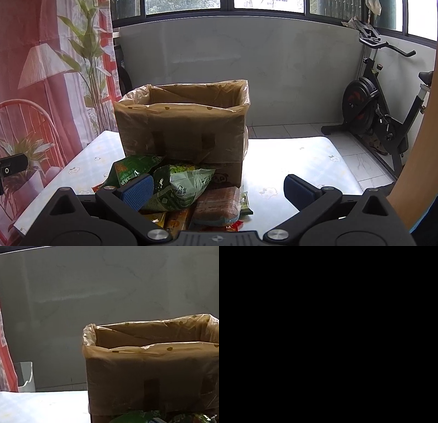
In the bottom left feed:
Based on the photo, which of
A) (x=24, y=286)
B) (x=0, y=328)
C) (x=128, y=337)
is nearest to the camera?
(x=128, y=337)

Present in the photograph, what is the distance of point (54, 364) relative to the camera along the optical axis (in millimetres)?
1755

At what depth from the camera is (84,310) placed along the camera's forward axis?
5.535ft

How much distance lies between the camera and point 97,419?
1.518ft

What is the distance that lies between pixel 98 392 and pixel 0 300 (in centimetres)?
134.2

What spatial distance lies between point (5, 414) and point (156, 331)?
45.5 centimetres

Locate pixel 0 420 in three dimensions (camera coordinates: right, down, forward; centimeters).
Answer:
(-28.2, 22.5, 59.8)

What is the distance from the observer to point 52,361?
1743 mm

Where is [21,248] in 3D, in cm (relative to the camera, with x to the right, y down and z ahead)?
(-56.5, -59.6, 158.0)

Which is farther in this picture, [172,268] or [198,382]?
[172,268]

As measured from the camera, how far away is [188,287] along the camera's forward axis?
70.64 inches

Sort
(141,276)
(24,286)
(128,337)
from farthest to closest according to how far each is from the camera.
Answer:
(141,276), (24,286), (128,337)

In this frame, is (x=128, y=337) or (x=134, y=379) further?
(x=128, y=337)

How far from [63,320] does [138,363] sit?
1311mm

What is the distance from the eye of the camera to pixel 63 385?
181.5cm

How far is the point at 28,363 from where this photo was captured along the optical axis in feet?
4.352

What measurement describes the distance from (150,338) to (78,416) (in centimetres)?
26.2

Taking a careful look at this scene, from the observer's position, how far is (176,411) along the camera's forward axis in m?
0.457

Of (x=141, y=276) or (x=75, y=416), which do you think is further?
(x=141, y=276)

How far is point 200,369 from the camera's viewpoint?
429mm

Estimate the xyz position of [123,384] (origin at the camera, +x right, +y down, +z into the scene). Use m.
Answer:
(0.024, 0.085, 0.437)

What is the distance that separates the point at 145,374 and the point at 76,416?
275 mm

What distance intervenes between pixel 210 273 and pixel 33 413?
166.7 cm
